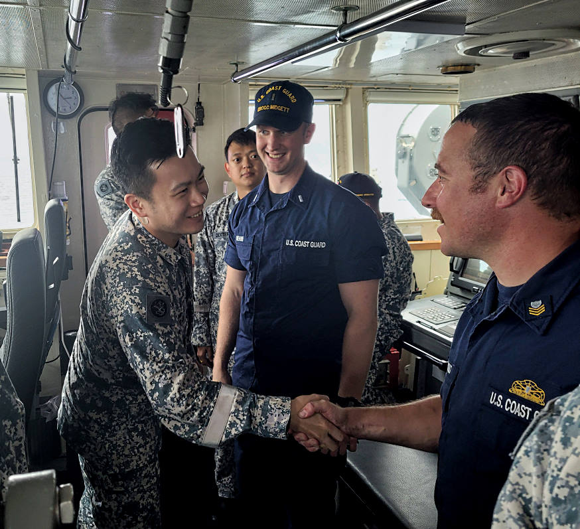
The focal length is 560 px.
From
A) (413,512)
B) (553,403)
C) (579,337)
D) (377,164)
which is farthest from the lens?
(377,164)

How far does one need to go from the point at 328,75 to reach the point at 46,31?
2490 mm

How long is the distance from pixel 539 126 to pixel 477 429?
2.17ft

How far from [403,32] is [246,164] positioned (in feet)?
3.72

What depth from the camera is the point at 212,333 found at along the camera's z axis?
3.31m

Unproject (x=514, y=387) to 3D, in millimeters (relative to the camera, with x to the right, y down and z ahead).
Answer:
(461, 252, 1148)

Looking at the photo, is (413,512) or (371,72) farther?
(371,72)

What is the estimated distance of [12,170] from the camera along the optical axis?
478cm

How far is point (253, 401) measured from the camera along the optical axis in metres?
1.78

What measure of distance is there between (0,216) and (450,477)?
464cm

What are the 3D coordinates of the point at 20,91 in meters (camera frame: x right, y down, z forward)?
(-2.20, -1.41, 4.57)

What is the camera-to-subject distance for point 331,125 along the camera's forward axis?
18.4 feet

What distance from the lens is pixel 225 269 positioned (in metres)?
3.09

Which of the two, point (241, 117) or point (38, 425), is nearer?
point (38, 425)

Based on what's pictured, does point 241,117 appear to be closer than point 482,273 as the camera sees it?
No

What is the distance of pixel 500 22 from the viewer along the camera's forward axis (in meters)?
2.54

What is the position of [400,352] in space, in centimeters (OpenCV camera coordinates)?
(92, 74, 468)

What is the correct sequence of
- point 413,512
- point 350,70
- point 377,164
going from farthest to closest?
point 377,164, point 350,70, point 413,512

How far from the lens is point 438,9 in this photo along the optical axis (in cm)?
238

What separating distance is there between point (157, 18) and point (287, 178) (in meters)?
0.95

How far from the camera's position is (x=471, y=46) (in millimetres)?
3082

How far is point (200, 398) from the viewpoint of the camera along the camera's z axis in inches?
68.1

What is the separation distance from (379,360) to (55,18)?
2538 millimetres
